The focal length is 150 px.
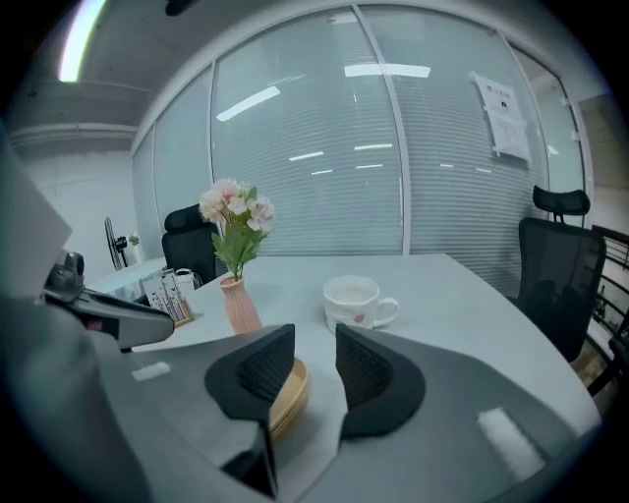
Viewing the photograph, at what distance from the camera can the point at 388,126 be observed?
0.489 meters

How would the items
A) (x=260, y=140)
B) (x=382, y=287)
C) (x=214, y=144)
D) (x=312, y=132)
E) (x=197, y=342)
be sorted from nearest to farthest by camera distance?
(x=197, y=342) < (x=382, y=287) < (x=312, y=132) < (x=260, y=140) < (x=214, y=144)

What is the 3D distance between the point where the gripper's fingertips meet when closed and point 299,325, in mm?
216

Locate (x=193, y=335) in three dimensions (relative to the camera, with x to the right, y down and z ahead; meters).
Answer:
(-0.275, 0.192, 0.260)

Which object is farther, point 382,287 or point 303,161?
point 303,161

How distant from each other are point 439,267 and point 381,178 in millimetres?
431

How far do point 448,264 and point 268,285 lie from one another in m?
0.674

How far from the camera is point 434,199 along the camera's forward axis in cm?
53.0

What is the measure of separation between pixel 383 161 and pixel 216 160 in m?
0.980

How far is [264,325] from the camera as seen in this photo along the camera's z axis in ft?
0.988

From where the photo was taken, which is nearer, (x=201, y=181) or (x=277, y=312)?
(x=277, y=312)

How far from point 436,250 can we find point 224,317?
866 mm

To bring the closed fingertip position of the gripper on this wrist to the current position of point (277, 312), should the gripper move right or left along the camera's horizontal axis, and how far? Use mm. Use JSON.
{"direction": "left", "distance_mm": 78}

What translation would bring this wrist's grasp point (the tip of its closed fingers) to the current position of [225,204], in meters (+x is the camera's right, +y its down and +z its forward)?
(-0.124, -0.124, 0.093)

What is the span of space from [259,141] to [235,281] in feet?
2.583

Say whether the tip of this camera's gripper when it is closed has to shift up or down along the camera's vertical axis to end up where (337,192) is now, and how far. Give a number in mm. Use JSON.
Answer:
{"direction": "up", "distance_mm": 328}

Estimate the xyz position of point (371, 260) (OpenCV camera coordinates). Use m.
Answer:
(0.250, 0.037, 0.602)

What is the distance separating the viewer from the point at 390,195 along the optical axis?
0.583 meters

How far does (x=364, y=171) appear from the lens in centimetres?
58.6

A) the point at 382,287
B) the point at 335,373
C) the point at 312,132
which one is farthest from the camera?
the point at 312,132

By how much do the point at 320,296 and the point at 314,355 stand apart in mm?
185

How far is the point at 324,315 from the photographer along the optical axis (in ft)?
1.043

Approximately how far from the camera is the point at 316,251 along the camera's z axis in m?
0.762

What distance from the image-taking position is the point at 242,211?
7.78 inches

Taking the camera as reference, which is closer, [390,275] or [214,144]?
[390,275]

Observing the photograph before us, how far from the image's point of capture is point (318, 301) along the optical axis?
0.376 metres

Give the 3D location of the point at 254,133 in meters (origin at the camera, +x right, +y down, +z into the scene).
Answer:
(-0.324, -0.659, 0.662)
